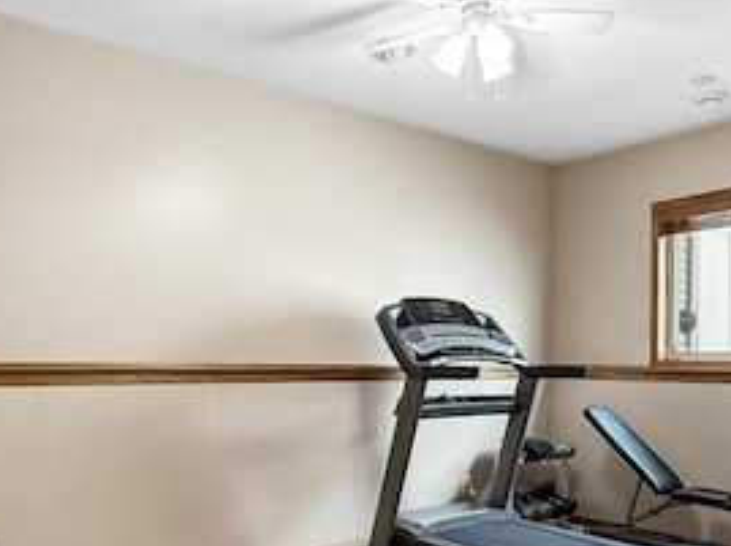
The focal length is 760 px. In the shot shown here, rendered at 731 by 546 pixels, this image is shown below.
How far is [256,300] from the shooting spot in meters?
3.78

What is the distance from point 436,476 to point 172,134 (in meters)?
2.32

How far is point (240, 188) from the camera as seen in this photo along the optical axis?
3802 mm

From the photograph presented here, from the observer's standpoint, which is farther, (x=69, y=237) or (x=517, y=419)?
(x=517, y=419)

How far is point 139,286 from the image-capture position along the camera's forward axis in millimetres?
3453

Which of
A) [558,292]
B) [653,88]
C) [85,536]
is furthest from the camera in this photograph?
[558,292]

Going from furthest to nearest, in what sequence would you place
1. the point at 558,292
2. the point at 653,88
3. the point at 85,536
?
1. the point at 558,292
2. the point at 653,88
3. the point at 85,536

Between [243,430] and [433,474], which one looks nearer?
[243,430]

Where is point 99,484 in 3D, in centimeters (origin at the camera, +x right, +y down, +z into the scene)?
(-111, 91, 322)

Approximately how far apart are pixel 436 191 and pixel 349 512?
192 cm

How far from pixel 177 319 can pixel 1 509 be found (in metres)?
1.06

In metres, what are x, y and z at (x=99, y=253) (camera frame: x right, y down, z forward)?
(-1.10, -0.05, 3.36)

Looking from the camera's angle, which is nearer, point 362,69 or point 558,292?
point 362,69

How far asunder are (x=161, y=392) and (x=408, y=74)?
1859 millimetres

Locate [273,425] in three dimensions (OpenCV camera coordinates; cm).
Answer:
(-45, 77, 374)

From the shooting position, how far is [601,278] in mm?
4755

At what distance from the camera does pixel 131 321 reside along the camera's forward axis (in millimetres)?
3411

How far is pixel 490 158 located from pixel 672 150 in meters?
1.09

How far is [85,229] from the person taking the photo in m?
3.34

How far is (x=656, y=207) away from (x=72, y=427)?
3380 mm

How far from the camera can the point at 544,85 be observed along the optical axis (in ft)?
12.3

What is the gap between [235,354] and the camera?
3.68 metres

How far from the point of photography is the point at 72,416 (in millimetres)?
3191
